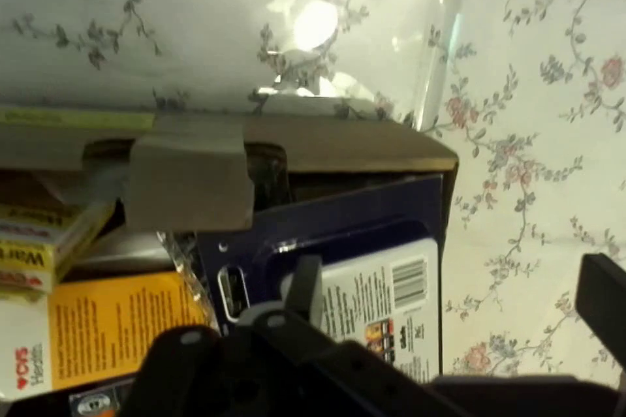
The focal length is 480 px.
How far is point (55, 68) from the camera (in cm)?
27.1
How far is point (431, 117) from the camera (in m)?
0.35
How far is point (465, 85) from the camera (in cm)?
34.9
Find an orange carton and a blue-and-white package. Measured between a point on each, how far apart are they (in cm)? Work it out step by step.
Orange carton: pixel (119, 324), depth ≈ 22.9 cm
Blue-and-white package: pixel (367, 297), depth ≈ 24.2 cm
Offset across the image ≈ 11.9 cm
Depth offset = 24.2 - 22.9 = 1.3 cm
Total distance = √(offset across the image² + depth offset²) = √(11.9² + 1.3²) = 12.0 cm
